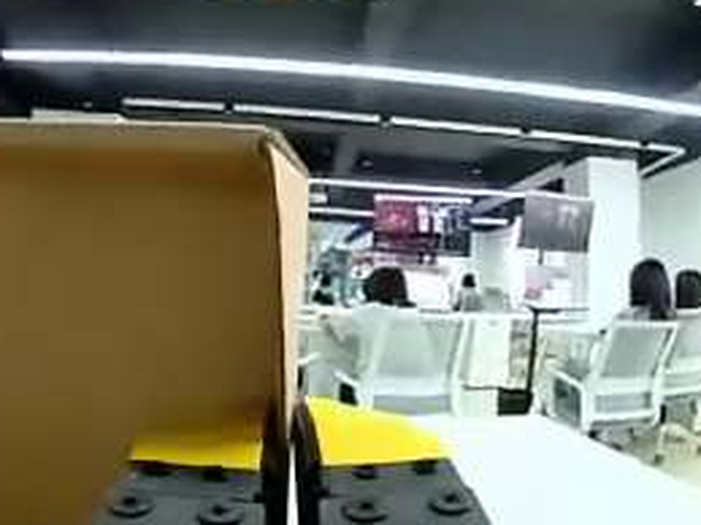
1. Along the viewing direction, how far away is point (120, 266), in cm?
11.7 cm, roughly.
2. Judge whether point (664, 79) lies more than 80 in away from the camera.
yep
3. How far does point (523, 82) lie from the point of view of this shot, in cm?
The depth is 428.3 cm.
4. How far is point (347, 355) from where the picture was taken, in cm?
Approximately 285.4 cm.
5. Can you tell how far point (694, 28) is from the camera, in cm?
About 344.6 cm from the camera.
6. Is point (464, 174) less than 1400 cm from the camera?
yep
